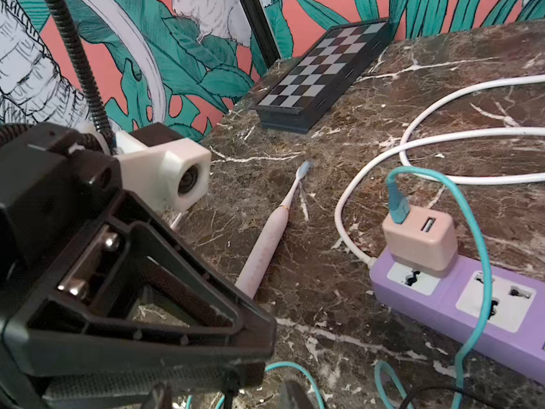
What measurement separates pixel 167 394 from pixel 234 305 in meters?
0.04

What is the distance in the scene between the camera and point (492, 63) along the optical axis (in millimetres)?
449

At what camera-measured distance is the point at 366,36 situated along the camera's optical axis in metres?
0.57

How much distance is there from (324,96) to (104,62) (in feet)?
1.28

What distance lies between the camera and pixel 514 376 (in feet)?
0.75

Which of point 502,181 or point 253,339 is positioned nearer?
point 253,339

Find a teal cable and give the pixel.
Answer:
[487,279]

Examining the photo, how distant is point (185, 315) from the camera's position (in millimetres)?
124

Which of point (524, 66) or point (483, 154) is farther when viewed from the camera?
point (524, 66)

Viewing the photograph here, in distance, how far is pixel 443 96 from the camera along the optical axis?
0.45m

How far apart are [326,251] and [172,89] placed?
48.0cm

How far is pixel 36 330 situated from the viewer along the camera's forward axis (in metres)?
0.08

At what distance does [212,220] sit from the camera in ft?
1.52

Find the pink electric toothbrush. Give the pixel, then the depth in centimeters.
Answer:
(267,238), 36.6 centimeters

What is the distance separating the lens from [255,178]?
49.0 centimetres

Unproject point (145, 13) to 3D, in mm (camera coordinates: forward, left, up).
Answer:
(567, 240, 333)

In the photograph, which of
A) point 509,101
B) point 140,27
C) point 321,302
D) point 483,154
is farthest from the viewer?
point 140,27

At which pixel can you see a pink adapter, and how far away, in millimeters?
[418, 238], 233 millimeters

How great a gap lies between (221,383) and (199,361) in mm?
13

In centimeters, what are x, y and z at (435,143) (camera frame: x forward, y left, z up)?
(39.5, -18.0, 6.3)
